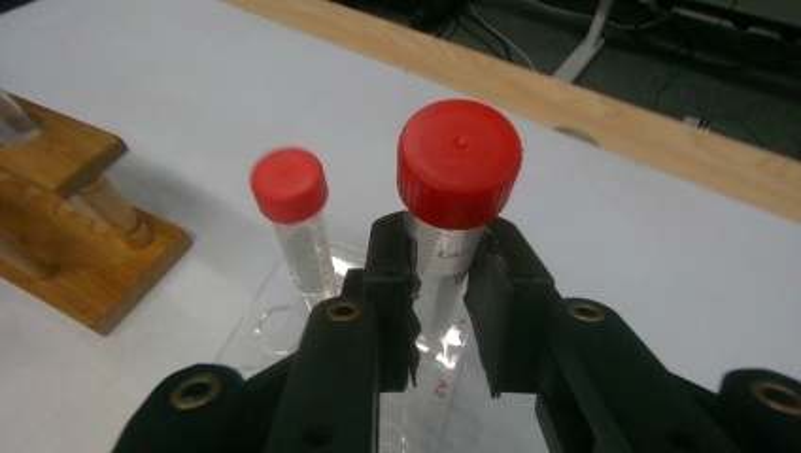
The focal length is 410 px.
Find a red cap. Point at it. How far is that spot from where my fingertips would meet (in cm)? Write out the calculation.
Where the fingertips would meet: at (432, 250), depth ≈ 11.2 cm
Red cap: at (460, 151), depth ≈ 5.5 cm
Ahead = object depth − fingertip depth = 5.5 − 11.2 = -5.7 cm
Right of the fingertips ≈ -0.1 cm
Down from the fingertips ≈ -1.7 cm
Distance = √(ahead² + right² + down²) = √((-5.7)² + (-0.1)² + (-1.7)²) = 5.9 cm
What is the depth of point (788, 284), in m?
0.238
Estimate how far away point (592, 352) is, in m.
0.060
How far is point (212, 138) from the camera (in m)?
0.309
